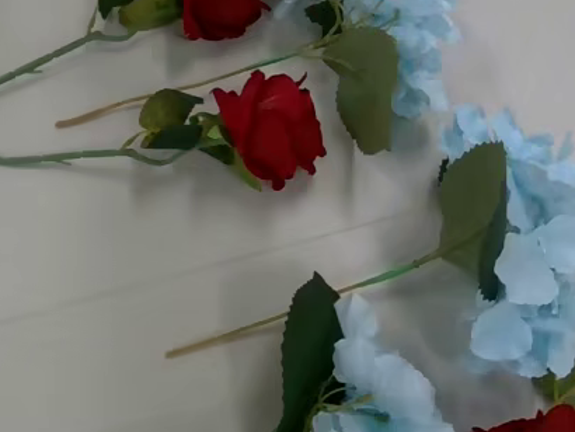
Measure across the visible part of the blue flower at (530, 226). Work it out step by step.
Real size: about 14.4 cm
Opposite edges: (518, 127), (548, 369)
Size in pixels = sqrt((548 - 518)^2 + (369 - 127)^2) = 244 px
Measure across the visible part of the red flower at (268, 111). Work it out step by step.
Real size: about 7.5 cm
Opposite edges: (252, 74), (295, 171)
Size in pixels = sqrt((295 - 252)^2 + (171 - 74)^2) = 106 px
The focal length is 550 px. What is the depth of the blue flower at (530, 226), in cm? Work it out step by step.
Depth = focal length * real size / size in pixels = 550 * 14.4 / 244 = 32.5 cm
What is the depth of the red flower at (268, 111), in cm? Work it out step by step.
Depth = focal length * real size / size in pixels = 550 * 7.5 / 106 = 38.9 cm
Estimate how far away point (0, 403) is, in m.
0.354
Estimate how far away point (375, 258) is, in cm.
38.7
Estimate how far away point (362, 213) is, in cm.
40.1
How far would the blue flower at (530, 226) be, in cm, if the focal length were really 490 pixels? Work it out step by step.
Depth = focal length * real size / size in pixels = 490 * 14.4 / 244 = 28.9 cm
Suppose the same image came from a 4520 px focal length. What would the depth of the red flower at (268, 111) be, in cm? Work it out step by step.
Depth = focal length * real size / size in pixels = 4520 * 7.5 / 106 = 319.8 cm
